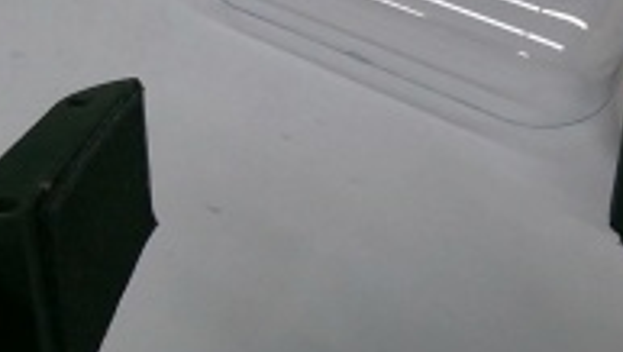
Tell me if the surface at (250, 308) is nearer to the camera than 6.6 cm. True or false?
false
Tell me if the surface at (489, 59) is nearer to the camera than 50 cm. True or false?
true
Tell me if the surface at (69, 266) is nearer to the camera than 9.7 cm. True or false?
true
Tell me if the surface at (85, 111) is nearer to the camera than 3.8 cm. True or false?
false
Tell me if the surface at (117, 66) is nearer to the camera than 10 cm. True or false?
false
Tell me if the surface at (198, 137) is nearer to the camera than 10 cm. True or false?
false
